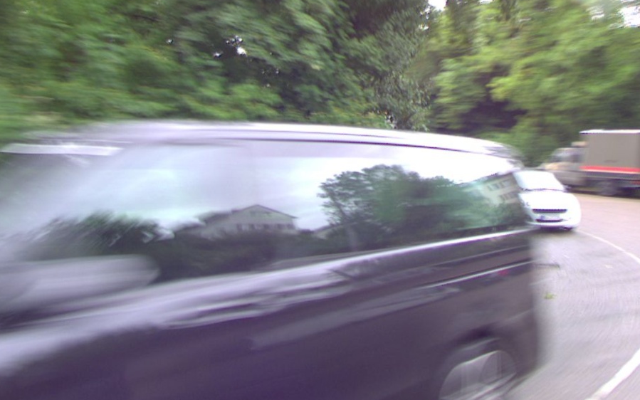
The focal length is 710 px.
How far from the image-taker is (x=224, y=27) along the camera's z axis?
11023 millimetres

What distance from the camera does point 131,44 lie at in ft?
36.4

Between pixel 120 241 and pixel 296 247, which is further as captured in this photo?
pixel 296 247

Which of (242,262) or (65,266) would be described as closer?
(65,266)

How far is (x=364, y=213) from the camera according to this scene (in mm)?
3728

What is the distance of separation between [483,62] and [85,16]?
34422 millimetres

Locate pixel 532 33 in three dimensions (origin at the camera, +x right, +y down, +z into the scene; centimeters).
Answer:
(1224, -927, 4081)

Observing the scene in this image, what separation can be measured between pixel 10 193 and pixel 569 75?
3744cm

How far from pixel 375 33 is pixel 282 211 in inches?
453

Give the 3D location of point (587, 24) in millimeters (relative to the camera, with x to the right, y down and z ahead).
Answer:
(13170, -8332, 34842)

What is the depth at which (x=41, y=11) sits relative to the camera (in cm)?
1146

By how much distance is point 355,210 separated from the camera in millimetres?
3745

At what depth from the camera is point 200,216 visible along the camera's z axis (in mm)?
3174

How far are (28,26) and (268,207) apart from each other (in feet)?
31.5

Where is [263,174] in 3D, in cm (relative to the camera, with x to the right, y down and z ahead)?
(-25, -11, 304)

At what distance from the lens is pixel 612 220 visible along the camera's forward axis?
19.3 metres

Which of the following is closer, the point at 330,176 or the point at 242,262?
the point at 330,176

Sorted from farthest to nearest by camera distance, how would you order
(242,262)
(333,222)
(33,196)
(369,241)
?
1. (242,262)
2. (333,222)
3. (369,241)
4. (33,196)

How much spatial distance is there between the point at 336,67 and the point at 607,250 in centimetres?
635

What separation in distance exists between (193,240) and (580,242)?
13.5 metres

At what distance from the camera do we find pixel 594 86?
113 feet

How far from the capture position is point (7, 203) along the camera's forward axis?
238 centimetres

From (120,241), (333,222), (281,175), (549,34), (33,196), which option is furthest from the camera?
(549,34)
